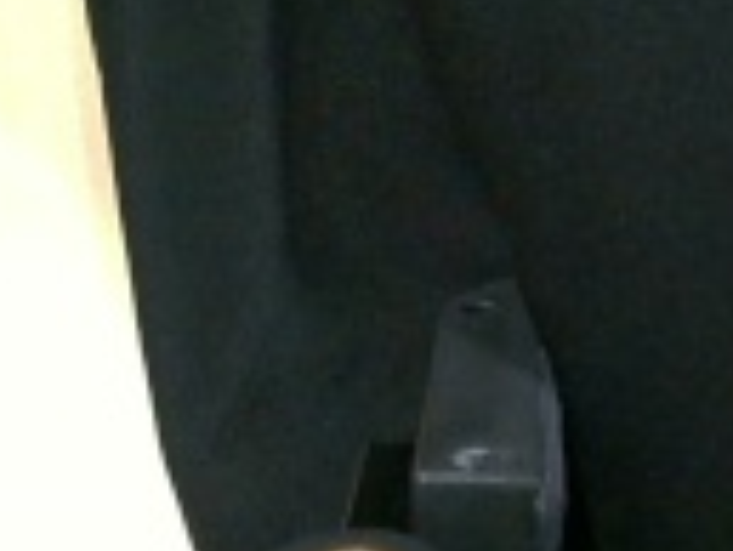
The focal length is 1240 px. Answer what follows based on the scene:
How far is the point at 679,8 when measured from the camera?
0.084 metres

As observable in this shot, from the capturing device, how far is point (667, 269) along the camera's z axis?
8.5 cm

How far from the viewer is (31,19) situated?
45.6cm

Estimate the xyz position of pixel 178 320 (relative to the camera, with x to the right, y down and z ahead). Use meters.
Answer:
(-0.022, 0.006, 0.157)

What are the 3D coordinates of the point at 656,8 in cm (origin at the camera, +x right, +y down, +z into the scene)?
(2.0, -1.9, 8.4)

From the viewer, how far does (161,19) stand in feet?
0.553

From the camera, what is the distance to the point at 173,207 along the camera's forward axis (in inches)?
6.37

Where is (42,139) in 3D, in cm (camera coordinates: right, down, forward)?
(-10.8, -4.6, 44.0)

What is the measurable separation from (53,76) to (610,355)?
38.9cm

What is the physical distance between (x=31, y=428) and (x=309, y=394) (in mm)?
283

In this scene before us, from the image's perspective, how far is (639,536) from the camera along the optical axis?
0.087 m

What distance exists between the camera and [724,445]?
0.274ft

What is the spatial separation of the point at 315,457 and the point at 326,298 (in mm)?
18

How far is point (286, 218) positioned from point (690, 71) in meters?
0.069

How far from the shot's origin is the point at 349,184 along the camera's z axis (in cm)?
14.1

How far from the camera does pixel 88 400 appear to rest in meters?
0.408
